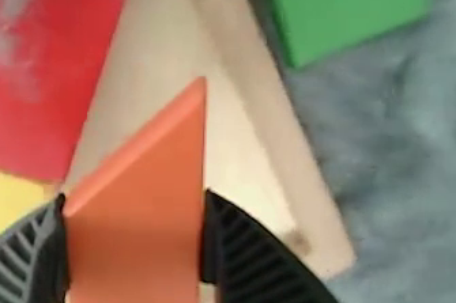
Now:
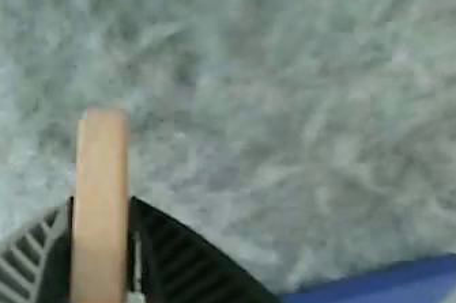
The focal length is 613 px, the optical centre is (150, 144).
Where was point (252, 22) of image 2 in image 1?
out of view
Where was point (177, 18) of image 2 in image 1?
out of view
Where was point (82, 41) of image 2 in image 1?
out of view
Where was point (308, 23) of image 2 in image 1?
out of view
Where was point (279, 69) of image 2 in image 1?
out of view
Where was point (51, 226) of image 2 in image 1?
on the gripper
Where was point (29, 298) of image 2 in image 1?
on the gripper
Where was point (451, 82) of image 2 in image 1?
out of view
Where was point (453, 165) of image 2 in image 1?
out of view
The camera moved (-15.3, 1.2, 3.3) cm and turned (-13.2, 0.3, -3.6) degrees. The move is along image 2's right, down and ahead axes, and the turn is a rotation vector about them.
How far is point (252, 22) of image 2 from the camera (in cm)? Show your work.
Same point in image 1: out of view, so can't triangulate
Depth by eye ≈ 12.5 cm
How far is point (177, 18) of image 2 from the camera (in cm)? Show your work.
Same point in image 1: out of view, so can't triangulate
Depth by eye ≈ 12.5 cm
